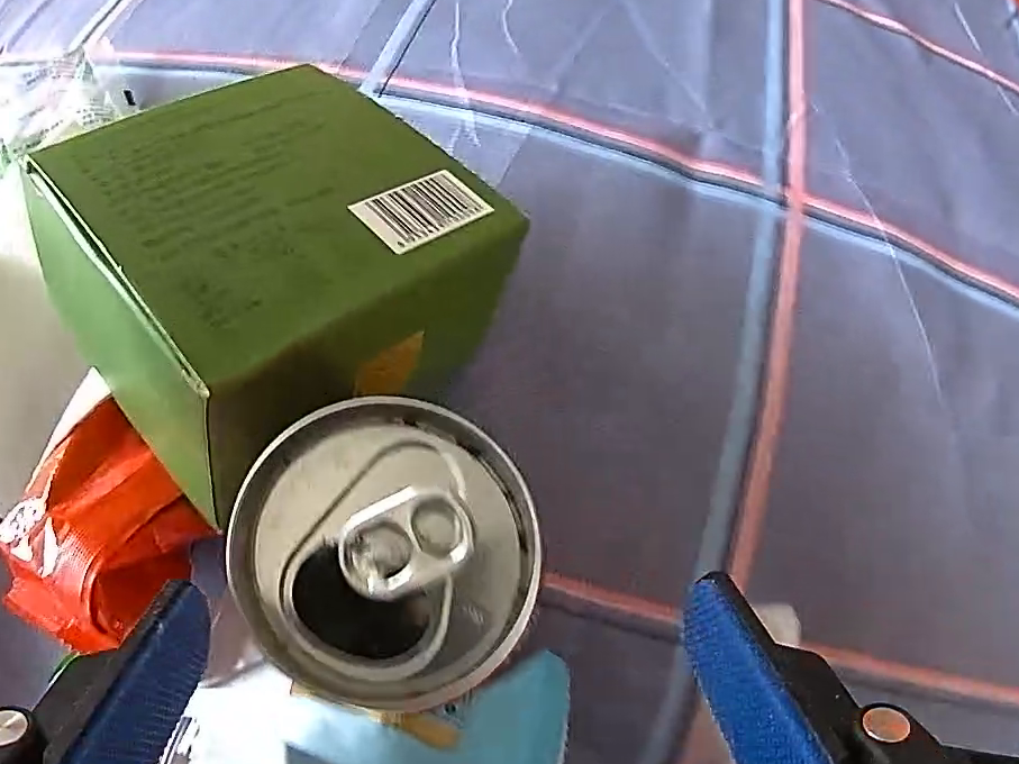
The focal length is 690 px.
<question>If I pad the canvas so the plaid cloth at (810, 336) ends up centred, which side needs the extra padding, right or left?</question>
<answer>Right</answer>
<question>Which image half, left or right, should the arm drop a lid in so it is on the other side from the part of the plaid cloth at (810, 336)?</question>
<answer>Left</answer>
